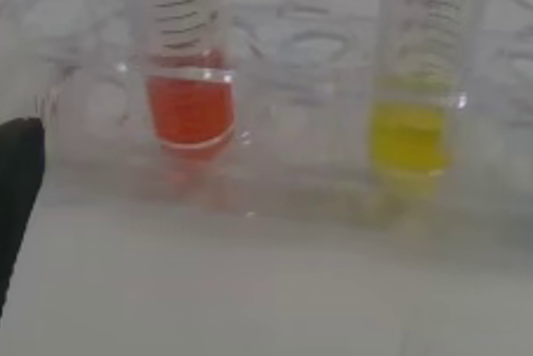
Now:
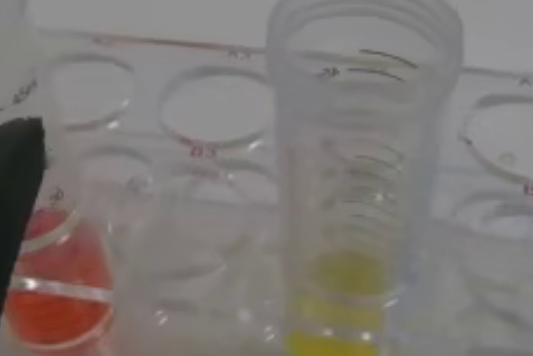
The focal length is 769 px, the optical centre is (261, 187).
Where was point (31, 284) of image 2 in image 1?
[186, 90]
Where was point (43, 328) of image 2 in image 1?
[188, 130]
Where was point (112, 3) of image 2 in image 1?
out of view
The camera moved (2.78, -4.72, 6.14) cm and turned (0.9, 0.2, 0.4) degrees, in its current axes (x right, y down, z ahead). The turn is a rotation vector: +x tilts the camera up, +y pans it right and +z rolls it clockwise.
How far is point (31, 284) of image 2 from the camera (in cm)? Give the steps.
Match in image 1: (186, 90)
Lens distortion: small
Corrected for the turn = (186, 90) rotated by (-0.9, -0.2, -0.4) degrees = (183, 103)
Parallax in y = 103 - 284 = -181 px
Pixels from centre = 103 - 187 = -84 px
Depth = (focal length * move down - pixels from centre * move ahead) / parallax = (769 * (-4.72) - (-84) * 6.14) / (-181) = (-3629.68 - (-515.76)) / (-181) = -3113.92 / (-181) = 17.2 cm
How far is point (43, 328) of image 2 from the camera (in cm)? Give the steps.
Match in image 1: (188, 130)
Lens distortion: small
Corrected for the turn = (188, 130) rotated by (-0.9, -0.2, -0.4) degrees = (185, 143)
Parallax in y = 143 - 328 = -185 px
Pixels from centre = 143 - 187 = -44 px
Depth = (focal length * move down - pixels from centre * move ahead) / parallax = (769 * (-4.72) - (-44) * 6.14) / (-185) = (-3629.68 - (-270.16)) / (-185) = -3359.52 / (-185) = 18.2 cm
